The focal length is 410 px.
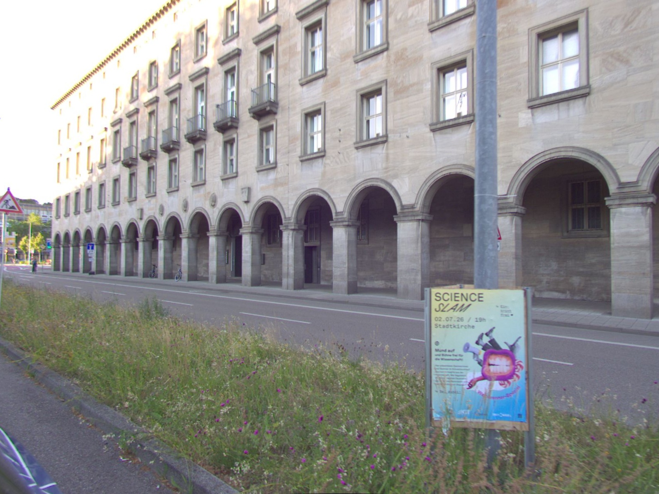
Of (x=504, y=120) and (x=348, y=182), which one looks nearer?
(x=504, y=120)

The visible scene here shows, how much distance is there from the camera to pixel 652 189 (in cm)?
1120

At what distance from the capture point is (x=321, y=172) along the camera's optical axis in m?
19.7

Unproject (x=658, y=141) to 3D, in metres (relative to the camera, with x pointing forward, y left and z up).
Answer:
(10.91, -8.95, 2.79)

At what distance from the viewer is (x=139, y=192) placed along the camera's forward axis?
112 ft

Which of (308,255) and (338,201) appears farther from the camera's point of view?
(308,255)

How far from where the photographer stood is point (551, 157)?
503 inches

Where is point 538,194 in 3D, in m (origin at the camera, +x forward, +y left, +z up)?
(16.21, -8.38, 2.03)

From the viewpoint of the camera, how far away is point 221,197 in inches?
1013

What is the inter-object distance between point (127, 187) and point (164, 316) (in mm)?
31099

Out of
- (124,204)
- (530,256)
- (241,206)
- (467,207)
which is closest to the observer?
(530,256)

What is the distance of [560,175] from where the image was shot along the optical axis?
51.4 ft

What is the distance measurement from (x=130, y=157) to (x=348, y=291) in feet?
85.1

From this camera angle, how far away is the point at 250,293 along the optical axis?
20512mm

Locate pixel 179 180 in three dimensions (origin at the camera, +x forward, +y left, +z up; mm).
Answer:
(29610, 10704, 4597)

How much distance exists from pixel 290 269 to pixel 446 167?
31.2 ft

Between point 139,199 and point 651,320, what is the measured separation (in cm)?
3417

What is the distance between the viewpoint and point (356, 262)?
745 inches

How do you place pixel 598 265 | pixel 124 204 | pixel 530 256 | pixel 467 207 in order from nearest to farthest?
pixel 598 265 < pixel 530 256 < pixel 467 207 < pixel 124 204

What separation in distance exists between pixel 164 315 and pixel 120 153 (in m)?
33.5

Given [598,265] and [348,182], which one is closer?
[598,265]

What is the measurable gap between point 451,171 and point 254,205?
12.0 meters

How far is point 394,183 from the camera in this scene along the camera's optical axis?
1683 cm
